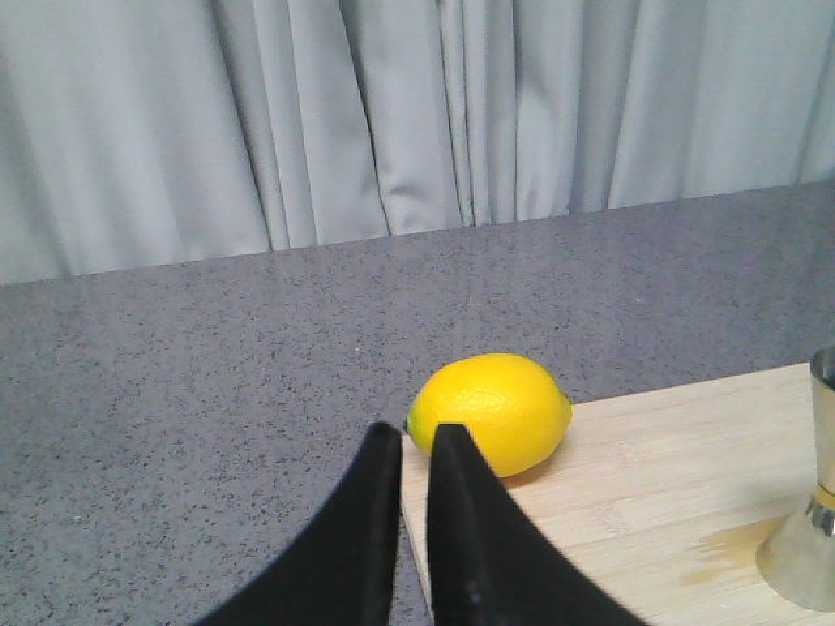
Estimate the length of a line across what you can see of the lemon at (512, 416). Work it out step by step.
Actual span ≈ 8.1 cm
Endpoints: (420, 390), (566, 432)
Span in the image = √((566 - 420)² + (432 - 390)²) = 152 px
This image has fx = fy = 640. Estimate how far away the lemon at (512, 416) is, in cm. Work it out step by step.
Depth = focal length · actual span / span in the image = 640 · 8.1 / 152 = 34.1 cm
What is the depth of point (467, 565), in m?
0.07
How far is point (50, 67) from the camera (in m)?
0.56
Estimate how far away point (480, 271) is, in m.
0.61
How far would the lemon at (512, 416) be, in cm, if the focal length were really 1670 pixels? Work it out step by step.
Depth = focal length · actual span / span in the image = 1670 · 8.1 / 152 = 89.0 cm
